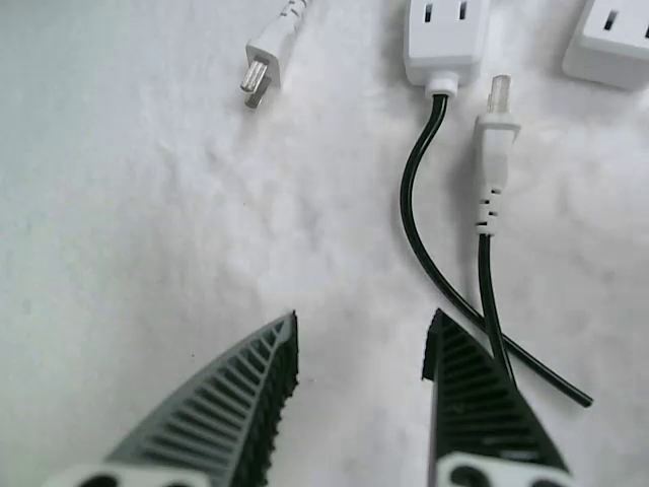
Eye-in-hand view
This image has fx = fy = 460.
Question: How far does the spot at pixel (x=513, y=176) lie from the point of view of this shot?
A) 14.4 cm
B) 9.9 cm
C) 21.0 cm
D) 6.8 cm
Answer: A) 14.4 cm

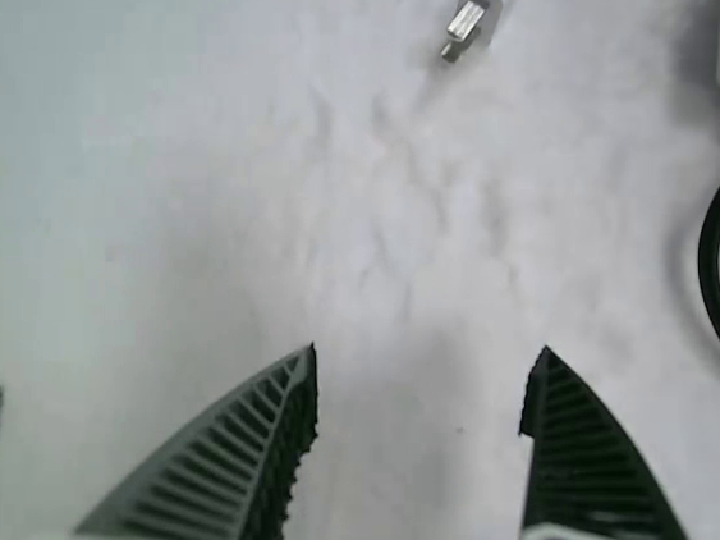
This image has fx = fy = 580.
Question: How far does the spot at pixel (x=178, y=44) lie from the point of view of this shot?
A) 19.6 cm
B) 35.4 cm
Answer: A) 19.6 cm

